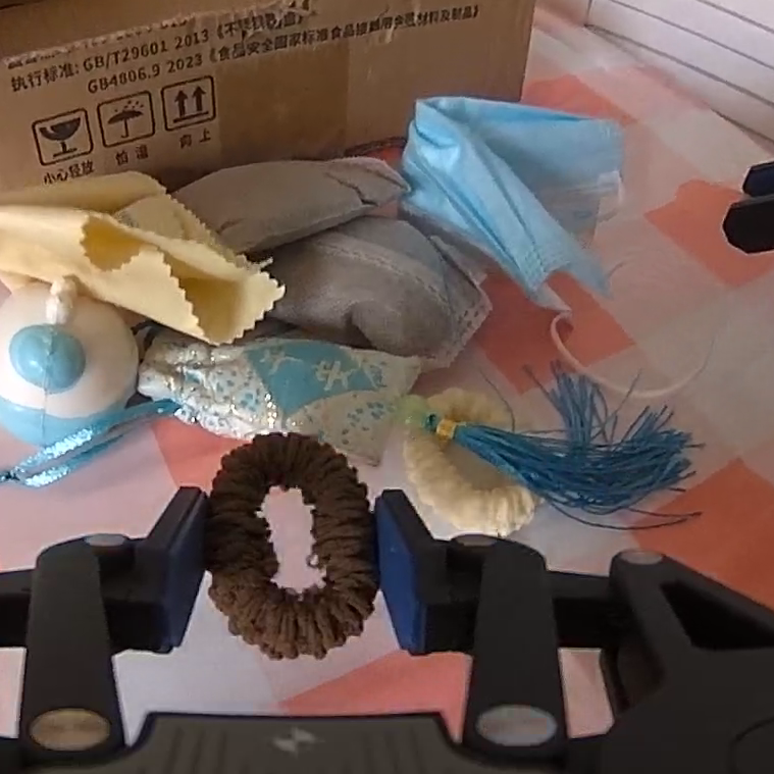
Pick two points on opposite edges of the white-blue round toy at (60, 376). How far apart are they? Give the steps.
Physical size ≈ 4.3 cm
Edges: (17, 289), (87, 428)
Size in the image = √((87 − 17)² + (428 − 289)²) = 156 px
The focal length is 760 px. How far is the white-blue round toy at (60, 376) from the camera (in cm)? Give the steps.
Depth = focal length × physical size ÷ size in the image = 760 × 4.3 ÷ 156 = 20.9 cm
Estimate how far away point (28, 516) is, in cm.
20.6
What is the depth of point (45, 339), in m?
0.19
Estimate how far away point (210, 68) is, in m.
0.27
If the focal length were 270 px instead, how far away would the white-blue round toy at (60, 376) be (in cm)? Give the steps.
Depth = focal length × physical size ÷ size in the image = 270 × 4.3 ÷ 156 = 7.4 cm
